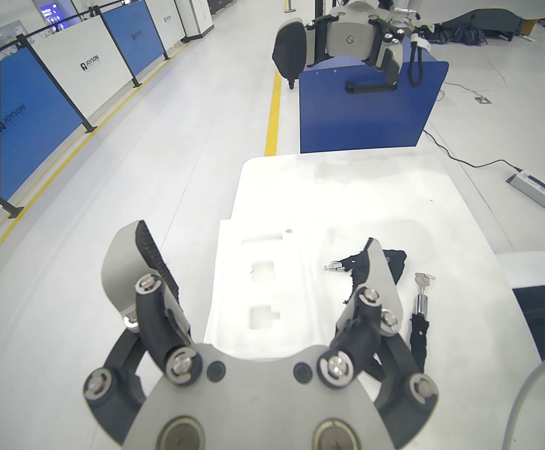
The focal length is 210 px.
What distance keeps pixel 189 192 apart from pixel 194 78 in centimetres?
257.4

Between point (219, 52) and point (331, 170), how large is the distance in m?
4.46

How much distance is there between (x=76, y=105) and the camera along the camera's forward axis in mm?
2420

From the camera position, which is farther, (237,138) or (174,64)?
(174,64)

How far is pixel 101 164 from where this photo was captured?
6.753ft

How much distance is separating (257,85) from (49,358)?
10.235 ft

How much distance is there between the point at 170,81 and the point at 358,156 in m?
3.80

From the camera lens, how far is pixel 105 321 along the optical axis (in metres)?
1.07

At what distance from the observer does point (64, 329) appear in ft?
3.52

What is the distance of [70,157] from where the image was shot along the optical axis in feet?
7.58

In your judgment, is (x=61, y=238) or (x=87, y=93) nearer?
(x=61, y=238)

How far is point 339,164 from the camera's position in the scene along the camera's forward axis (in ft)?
2.07

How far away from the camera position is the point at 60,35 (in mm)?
2096

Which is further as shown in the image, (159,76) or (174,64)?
(174,64)

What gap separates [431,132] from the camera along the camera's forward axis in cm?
156.5

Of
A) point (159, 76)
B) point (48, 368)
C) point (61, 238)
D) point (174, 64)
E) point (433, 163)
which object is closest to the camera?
point (433, 163)

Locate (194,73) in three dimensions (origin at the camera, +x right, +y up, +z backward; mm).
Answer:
(-1082, 2526, -3207)

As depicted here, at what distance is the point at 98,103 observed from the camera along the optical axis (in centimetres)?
272.9

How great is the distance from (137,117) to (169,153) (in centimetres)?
124.4

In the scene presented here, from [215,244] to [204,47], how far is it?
191.75 inches

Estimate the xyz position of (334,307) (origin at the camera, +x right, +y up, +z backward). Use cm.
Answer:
(14.3, -15.3, -39.1)

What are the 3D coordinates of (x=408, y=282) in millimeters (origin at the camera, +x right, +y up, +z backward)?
(295, -107, -395)

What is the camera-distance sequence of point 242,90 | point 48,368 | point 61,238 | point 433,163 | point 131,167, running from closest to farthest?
point 433,163, point 48,368, point 61,238, point 131,167, point 242,90
